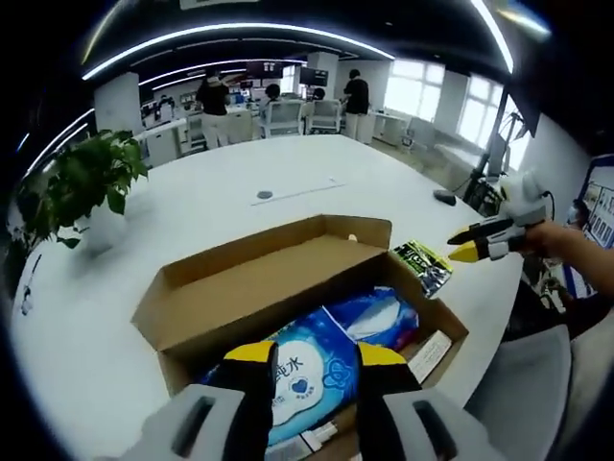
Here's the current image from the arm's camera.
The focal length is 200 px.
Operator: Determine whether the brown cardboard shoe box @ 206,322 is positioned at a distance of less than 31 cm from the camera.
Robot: yes
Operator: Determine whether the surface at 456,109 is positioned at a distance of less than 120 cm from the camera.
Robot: no
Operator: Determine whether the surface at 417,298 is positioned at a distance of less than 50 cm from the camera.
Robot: yes
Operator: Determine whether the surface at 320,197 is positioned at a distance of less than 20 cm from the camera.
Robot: no
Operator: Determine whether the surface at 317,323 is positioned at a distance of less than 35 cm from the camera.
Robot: yes
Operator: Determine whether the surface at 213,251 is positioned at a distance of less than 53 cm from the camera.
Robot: yes
